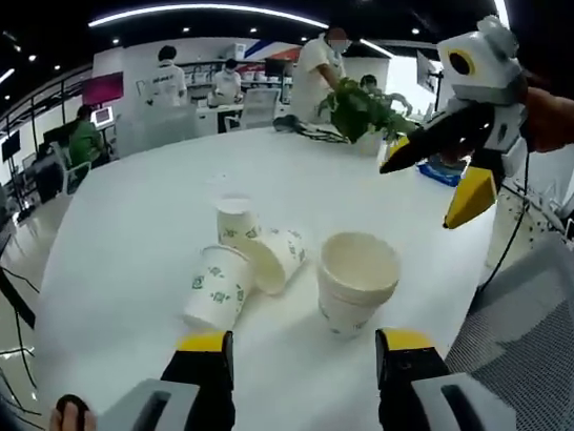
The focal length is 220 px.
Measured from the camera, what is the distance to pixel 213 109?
8.237 ft

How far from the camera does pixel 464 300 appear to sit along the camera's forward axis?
24.0 cm

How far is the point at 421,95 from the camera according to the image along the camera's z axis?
421.9 cm

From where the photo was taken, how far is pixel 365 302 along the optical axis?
6.21 inches

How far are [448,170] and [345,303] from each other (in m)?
0.741

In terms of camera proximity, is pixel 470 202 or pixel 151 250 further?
pixel 151 250

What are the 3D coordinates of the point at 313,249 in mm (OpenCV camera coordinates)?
(41, 53, 341)

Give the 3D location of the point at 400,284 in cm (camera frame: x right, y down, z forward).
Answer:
(16.1, 9.7, 27.8)

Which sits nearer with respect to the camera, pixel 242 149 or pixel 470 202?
pixel 470 202

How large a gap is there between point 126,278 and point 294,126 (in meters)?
1.055

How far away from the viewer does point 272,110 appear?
2370 millimetres

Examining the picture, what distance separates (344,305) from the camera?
167 millimetres

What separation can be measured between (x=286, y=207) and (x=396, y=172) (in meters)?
0.464

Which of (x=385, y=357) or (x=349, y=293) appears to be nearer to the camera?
(x=385, y=357)

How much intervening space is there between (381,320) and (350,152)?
73.6cm

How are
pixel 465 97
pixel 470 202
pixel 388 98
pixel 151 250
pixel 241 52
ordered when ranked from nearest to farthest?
1. pixel 470 202
2. pixel 465 97
3. pixel 151 250
4. pixel 388 98
5. pixel 241 52

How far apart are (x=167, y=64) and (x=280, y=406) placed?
92.39 inches

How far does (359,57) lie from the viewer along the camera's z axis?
502.9 centimetres

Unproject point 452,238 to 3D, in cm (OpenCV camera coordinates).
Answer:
(35.1, 4.3, 37.7)

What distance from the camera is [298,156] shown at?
2.493 feet

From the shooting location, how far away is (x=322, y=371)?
18.0 cm

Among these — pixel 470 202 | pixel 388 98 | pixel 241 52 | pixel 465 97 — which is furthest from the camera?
pixel 241 52

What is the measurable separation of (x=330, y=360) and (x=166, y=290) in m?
0.224
